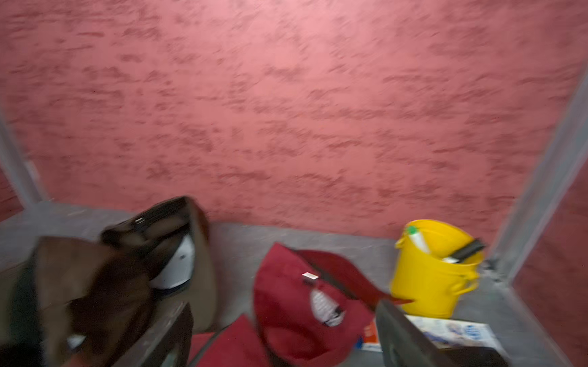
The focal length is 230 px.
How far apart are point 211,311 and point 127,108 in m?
0.438

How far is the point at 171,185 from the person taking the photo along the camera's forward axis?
1.799 feet

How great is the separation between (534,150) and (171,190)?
0.739 meters

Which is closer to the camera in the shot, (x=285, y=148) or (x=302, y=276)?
(x=302, y=276)

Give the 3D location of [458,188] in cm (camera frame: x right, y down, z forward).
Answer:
(31.4, 0.8, 45.3)

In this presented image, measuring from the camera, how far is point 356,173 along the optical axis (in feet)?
1.522

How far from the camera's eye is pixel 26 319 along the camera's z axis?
10.99 inches

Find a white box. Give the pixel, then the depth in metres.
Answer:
(452, 331), 0.335 metres

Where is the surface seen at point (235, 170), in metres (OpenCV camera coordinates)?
(-0.133, -0.027, 0.502)

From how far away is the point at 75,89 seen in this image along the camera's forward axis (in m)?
0.477

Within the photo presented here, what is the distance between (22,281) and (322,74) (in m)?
0.511

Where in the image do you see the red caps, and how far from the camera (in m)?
[298,313], 0.351 m

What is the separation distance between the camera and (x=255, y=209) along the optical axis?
539mm

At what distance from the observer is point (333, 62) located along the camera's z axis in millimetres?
387

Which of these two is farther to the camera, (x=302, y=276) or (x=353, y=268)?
(x=353, y=268)

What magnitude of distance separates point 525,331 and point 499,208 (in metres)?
0.199

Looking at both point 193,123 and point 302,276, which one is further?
point 193,123

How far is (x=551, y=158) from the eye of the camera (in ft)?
1.311

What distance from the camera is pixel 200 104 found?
1.468ft
